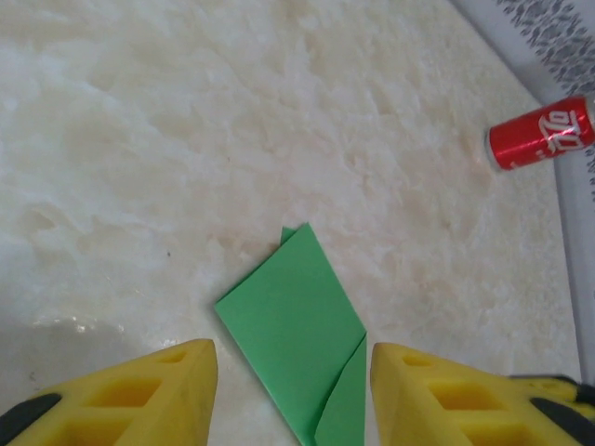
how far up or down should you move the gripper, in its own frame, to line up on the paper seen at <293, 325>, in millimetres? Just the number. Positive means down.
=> 91
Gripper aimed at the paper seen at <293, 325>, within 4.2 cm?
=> no
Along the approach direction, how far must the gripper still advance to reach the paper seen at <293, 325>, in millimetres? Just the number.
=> 117
